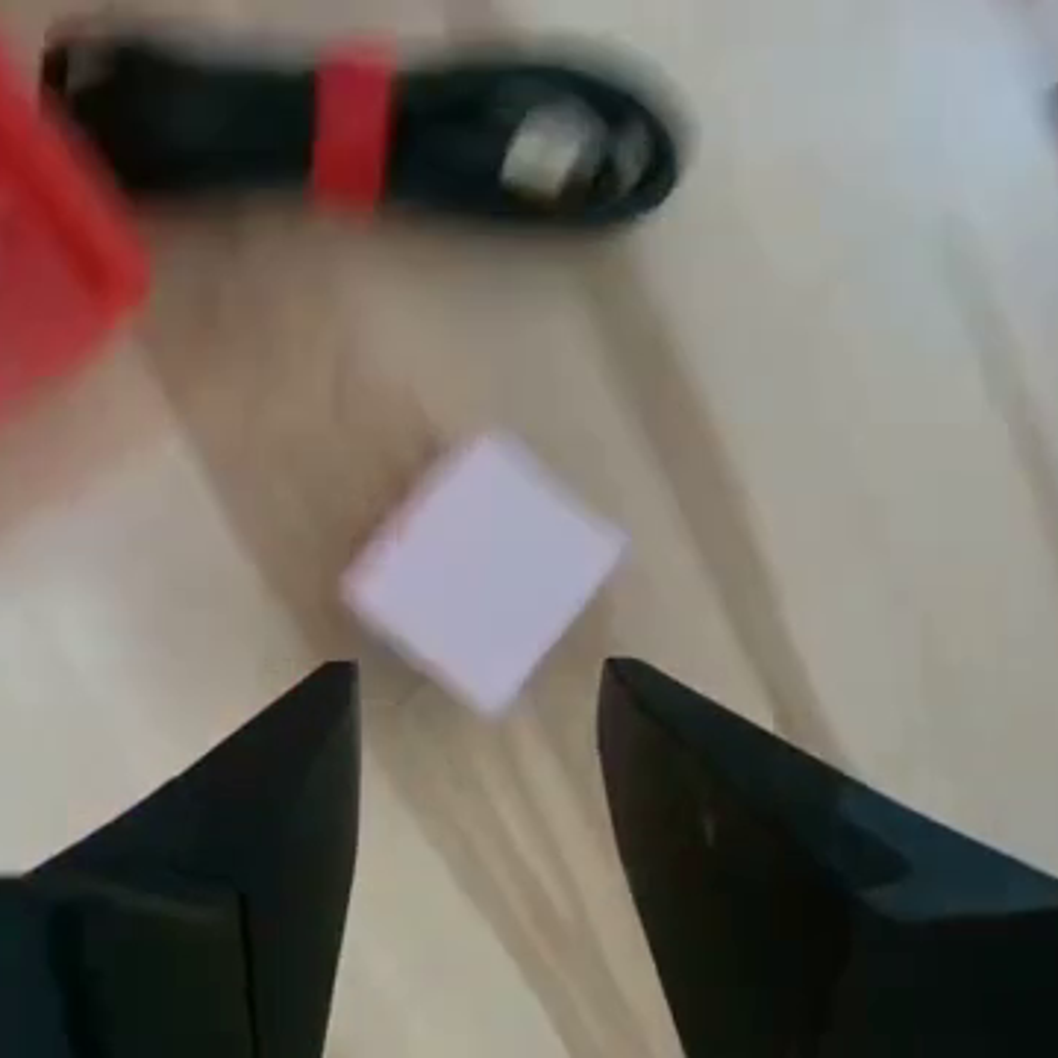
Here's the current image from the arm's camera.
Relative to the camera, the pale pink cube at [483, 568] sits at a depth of 20 cm.
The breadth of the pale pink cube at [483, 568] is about 4 cm.
